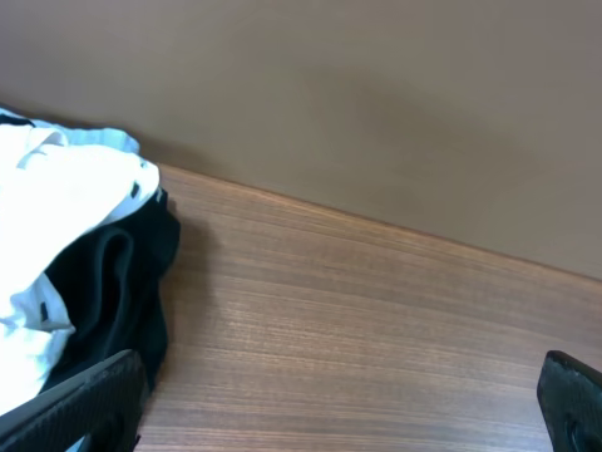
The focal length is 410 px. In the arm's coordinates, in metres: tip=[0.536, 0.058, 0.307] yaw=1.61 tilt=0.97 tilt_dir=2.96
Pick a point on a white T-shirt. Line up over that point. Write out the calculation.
White T-shirt: pixel (6, 239)
Spot straight below the gripper: (235, 419)
Gap right in the image ≈ -0.152 m
Gap up in the image ≈ 0.085 m
Image right, in the arm's axes = (cos(yaw), sin(yaw)) = (cos(1.61), sin(1.61)) = (-0.039, 0.999)
Image up, in the arm's axes = (-sin(yaw), cos(yaw)) = (-0.999, -0.039)
Move = gap right × image right + gap up × image up = -0.152 × (-0.039, 0.999) + 0.085 × (-0.999, -0.039) = (-0.079, -0.155) m
New position = tip + move = (0.536, 0.058) + (-0.079, -0.155) = (0.457, -0.097) m
Length of the move = √((-0.079)² + (-0.155)²) = 0.174 m
Lined up before moving (within 0.02 m)? 0.174 ≥ 0.02, so no
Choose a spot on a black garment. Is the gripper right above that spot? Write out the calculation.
Black garment: pixel (119, 295)
Spot straight below the gripper: (235, 419)
Gap right in the image ≈ -0.094 m
Gap up in the image ≈ 0.070 m
Image right, in the arm's axes = (cos(yaw), sin(yaw)) = (cos(1.61), sin(1.61)) = (-0.039, 0.999)
Image up, in the arm's axes = (-sin(yaw), cos(yaw)) = (-0.999, -0.039)
Move = gap right × image right + gap up × image up = -0.094 × (-0.039, 0.999) + 0.070 × (-0.999, -0.039) = (-0.066, -0.097) m
New position = tip + move = (0.536, 0.058) + (-0.066, -0.097) = (0.470, -0.039) m
Length of the move = √((-0.066)² + (-0.097)²) = 0.117 m
Lined up (within 0.02 m)? 0.117 ≥ 0.02, so no
